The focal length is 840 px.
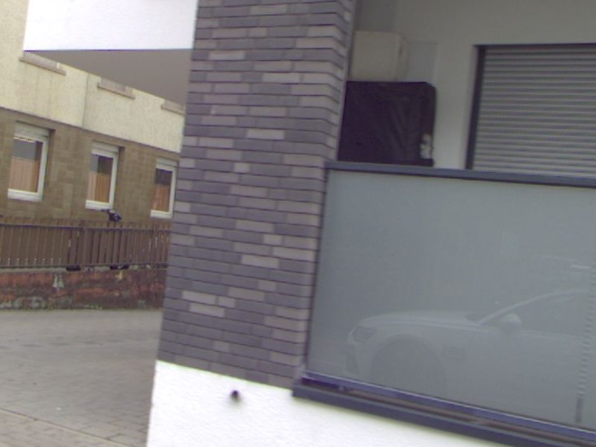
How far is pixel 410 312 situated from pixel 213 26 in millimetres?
1975

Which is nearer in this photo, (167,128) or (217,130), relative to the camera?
(217,130)

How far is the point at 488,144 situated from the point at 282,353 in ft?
8.09

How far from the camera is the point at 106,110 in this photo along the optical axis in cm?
1690

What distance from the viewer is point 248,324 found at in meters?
4.75

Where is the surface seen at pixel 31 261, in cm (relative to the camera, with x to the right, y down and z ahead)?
(-399, 55, 1230)

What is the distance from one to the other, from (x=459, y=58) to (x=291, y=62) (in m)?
1.88

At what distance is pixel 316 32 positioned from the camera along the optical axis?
4693 mm

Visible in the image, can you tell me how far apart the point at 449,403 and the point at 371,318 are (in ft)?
1.91

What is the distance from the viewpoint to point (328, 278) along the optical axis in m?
4.67

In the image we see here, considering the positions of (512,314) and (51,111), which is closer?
(512,314)

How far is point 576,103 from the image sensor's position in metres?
5.98

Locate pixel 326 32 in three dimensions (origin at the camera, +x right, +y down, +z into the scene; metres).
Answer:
(0.15, -0.99, 4.65)

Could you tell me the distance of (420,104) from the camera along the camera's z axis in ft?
19.2

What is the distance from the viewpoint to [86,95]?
16169mm

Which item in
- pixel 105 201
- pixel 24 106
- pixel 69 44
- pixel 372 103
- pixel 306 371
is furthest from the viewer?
pixel 105 201

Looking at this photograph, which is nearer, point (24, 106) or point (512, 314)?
point (512, 314)

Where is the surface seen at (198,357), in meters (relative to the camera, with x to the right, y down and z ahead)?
(-0.58, 0.75, 4.86)

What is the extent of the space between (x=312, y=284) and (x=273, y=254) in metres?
0.27

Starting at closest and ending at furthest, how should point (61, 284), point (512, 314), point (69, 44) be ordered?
1. point (512, 314)
2. point (69, 44)
3. point (61, 284)

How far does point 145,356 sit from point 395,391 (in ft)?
16.3

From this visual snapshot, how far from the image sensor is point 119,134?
1740cm

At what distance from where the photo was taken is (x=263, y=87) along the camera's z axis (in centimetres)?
479
